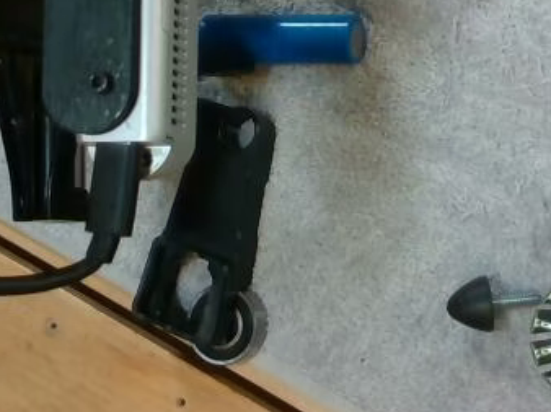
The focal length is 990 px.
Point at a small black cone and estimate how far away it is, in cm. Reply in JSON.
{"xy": [470, 303], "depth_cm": 33.9}
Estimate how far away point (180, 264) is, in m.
0.396
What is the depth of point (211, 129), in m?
0.384
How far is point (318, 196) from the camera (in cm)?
37.8
